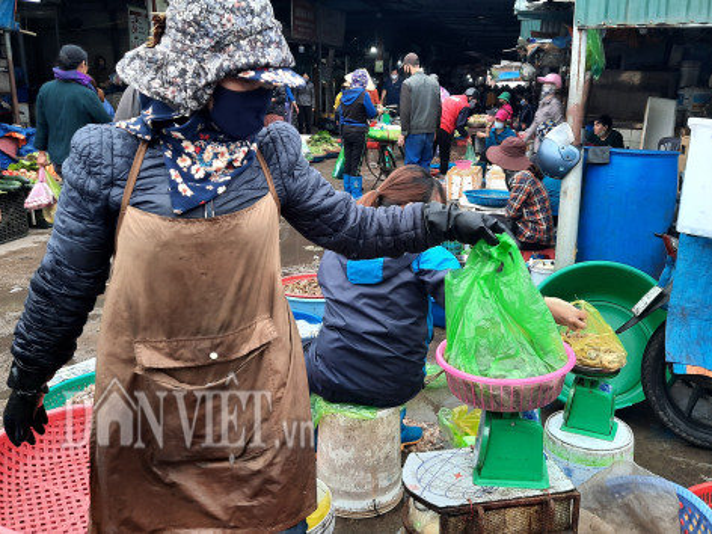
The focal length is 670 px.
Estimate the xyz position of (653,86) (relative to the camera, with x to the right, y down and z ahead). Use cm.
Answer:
(365, -221, 794)

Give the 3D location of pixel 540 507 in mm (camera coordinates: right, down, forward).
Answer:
(649, 845, 2303)

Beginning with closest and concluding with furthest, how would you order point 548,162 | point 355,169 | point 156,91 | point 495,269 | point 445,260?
point 156,91 < point 495,269 < point 445,260 < point 548,162 < point 355,169

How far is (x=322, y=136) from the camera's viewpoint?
1532 centimetres

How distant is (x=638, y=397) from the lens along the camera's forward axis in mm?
3924

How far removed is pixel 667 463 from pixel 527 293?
2.01 meters

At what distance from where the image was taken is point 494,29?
25893 millimetres

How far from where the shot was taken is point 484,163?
1209cm

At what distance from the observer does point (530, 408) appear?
218cm

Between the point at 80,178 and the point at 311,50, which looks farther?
the point at 311,50

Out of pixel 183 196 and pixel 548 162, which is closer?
pixel 183 196

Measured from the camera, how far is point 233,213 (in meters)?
1.63

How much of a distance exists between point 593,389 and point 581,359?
14 centimetres

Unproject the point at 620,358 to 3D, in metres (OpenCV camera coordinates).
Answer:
(1.20, 0.41, 2.96)

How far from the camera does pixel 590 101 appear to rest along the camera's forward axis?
820 centimetres

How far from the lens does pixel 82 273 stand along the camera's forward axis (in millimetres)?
1691

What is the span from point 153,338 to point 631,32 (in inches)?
288

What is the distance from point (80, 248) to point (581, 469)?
89.2 inches

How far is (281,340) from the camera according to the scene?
1.75m

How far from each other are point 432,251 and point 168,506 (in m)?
1.54

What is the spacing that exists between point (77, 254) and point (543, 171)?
390 centimetres

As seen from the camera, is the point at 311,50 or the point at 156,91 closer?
the point at 156,91

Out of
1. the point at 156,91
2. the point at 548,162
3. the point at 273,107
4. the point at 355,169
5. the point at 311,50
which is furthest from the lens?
the point at 311,50
